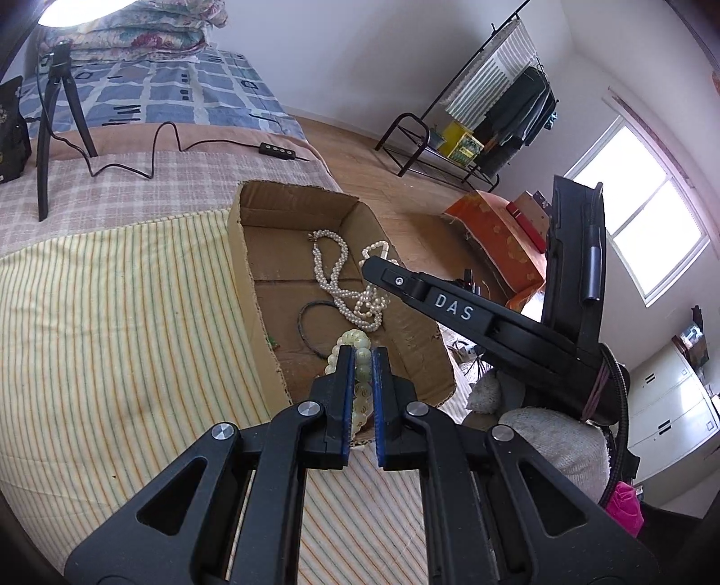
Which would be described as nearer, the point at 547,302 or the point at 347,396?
the point at 347,396

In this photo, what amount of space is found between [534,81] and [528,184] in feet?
4.47

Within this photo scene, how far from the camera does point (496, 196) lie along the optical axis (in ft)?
5.53

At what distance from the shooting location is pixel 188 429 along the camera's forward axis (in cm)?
15.4

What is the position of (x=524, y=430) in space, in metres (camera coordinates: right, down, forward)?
(0.064, 0.058, 0.084)

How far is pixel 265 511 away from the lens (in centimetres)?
3.9

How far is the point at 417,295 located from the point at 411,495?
0.21m

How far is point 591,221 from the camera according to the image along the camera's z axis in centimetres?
9.3

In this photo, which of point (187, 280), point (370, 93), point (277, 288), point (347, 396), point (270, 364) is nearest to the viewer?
point (347, 396)

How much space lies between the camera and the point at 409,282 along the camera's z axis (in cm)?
15.0

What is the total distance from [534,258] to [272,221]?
59.43 inches

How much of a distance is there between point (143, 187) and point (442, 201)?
1892 millimetres

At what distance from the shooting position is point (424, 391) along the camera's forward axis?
27.3 cm

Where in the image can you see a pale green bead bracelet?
(356, 342)

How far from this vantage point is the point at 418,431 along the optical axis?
7.0 centimetres

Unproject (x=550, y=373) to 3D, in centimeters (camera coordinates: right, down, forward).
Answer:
(7.4, 3.5, 8.6)

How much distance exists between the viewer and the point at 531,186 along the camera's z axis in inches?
99.90

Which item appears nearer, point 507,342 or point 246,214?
point 507,342

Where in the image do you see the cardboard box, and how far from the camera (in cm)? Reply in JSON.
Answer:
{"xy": [245, 270], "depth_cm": 20.2}
